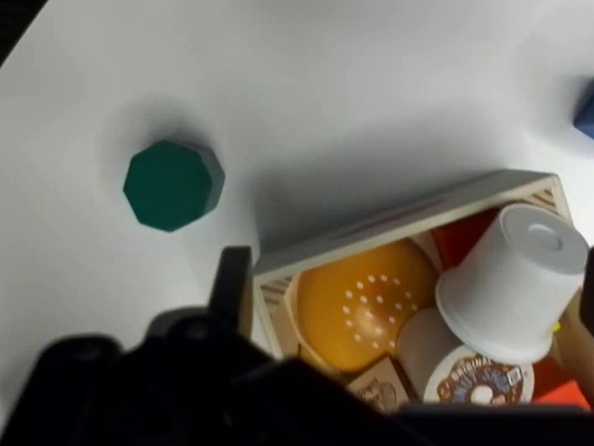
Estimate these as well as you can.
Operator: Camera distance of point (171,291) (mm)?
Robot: I'd estimate 310 millimeters.
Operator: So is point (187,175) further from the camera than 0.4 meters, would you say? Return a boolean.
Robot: False
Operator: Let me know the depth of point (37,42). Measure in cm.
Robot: 29 centimeters from the camera.
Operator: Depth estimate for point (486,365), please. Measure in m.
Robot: Looks like 0.25 meters.
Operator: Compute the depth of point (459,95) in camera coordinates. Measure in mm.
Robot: It's roughly 298 millimeters from the lens.
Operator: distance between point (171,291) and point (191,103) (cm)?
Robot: Somewhere around 9 centimeters.
